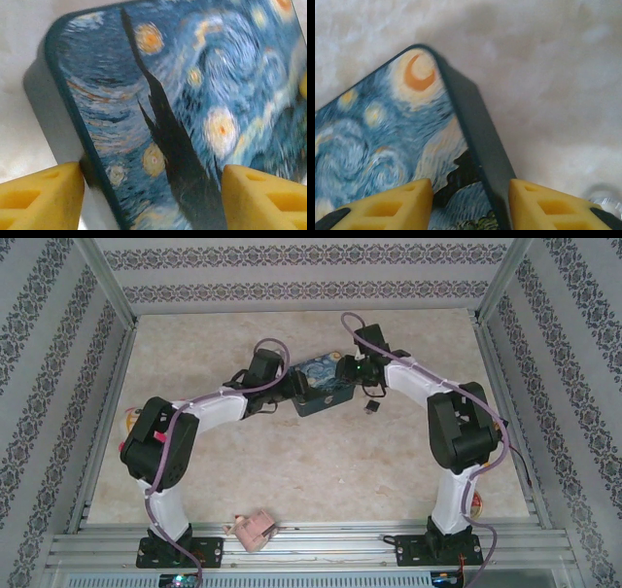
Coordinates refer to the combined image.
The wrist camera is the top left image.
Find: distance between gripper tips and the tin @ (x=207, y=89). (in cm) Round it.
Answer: 5 cm
